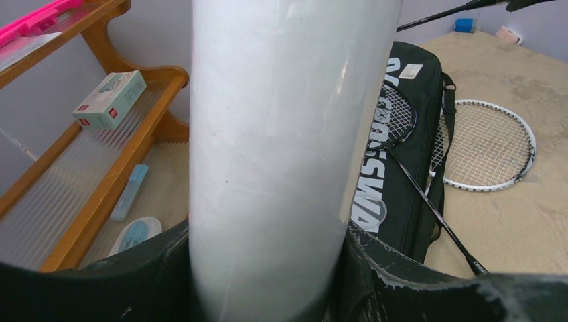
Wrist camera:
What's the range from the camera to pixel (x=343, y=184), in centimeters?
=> 8.2 cm.
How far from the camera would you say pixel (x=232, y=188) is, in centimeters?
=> 7.4 cm.
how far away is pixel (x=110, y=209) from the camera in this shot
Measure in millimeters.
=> 487 mm.
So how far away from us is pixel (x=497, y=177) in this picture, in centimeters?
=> 45.8 cm.
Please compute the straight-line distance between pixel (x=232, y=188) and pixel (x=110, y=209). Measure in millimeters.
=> 510 mm.
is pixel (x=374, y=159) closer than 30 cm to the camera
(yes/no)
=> No.
